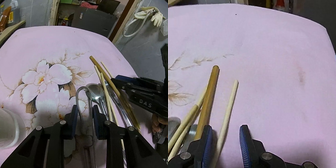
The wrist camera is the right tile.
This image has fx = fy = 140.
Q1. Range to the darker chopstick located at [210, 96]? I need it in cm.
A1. 14.1

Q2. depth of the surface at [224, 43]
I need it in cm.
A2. 21.0

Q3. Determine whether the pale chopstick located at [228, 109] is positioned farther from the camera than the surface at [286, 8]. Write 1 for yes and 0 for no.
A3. 0

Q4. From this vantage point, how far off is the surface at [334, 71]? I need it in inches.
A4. 7.1

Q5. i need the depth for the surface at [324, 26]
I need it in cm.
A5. 92.0

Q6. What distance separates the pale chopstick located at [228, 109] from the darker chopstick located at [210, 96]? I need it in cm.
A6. 2.4

